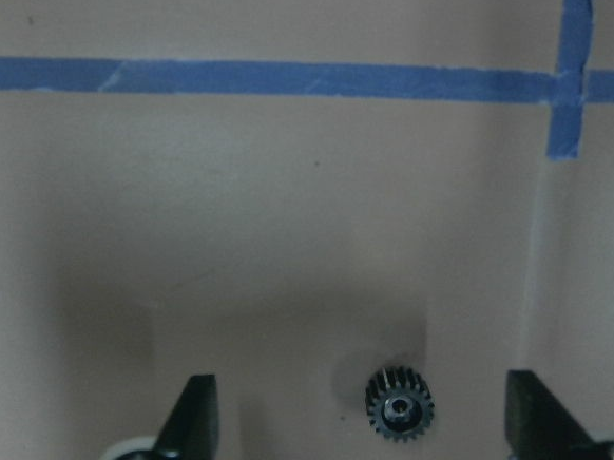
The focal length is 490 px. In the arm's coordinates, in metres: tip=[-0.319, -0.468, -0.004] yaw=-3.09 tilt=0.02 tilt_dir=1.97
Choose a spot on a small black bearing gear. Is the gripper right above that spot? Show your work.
Small black bearing gear: at (400, 407)
Where the gripper would land: (356, 374)
Gap right in the image ≈ 0.013 m
Gap up in the image ≈ -0.011 m
Image right, in the arm's axes = (cos(yaw), sin(yaw)) = (cos(-3.09), sin(-3.09)) = (-0.999, -0.052)
Image up, in the arm's axes = (-sin(yaw), cos(yaw)) = (0.052, -0.999)
Move = gap right × image right + gap up × image up = 0.013 × (-0.999, -0.052) + (-0.011) × (0.052, -0.999) = (-0.014, 0.010) m
New position = tip + move = (-0.319, -0.468) + (-0.014, 0.010) = (-0.333, -0.458) m
Distance to move = √((-0.014)² + 0.010²) = 0.017 m
Lined up (within 0.02 m)? 0.017 < 0.02, so yes
